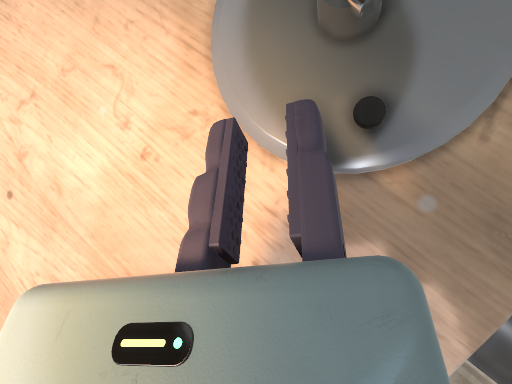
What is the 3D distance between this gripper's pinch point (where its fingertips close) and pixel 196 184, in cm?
4.5

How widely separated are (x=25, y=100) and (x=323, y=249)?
0.991ft

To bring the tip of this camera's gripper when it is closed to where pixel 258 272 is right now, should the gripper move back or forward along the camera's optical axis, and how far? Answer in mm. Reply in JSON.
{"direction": "back", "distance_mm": 53}

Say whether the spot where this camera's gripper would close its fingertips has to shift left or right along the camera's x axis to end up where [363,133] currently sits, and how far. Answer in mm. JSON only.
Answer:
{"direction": "right", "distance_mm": 44}

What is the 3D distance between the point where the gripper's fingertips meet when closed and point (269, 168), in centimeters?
7.6

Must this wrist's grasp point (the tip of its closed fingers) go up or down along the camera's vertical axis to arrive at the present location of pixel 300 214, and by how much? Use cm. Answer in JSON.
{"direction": "down", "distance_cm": 3.5}

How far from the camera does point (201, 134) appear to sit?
204mm

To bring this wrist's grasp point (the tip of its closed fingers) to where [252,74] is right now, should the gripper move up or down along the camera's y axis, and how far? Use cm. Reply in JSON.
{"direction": "up", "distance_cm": 4.1}

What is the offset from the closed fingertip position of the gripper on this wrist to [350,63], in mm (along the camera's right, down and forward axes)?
(37, -39, 39)

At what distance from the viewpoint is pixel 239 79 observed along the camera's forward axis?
0.576 ft

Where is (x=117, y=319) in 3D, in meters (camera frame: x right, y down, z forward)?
(-0.031, 0.029, 0.065)

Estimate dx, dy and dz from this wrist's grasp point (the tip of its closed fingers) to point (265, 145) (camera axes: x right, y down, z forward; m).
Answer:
(-0.007, 0.001, 0.060)

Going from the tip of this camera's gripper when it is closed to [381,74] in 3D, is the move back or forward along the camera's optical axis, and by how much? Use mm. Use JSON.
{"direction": "forward", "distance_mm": 35}

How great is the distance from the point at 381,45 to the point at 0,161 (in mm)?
324

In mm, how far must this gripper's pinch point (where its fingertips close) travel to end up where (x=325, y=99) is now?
55

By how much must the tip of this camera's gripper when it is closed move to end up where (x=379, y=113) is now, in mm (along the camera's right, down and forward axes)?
(49, -11, 32)

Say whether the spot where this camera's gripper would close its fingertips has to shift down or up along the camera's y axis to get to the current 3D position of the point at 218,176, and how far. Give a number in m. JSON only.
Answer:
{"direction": "down", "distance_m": 0.023}

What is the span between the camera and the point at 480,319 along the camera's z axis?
6.10 inches

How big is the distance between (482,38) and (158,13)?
0.667 feet

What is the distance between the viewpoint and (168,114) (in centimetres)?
21.2
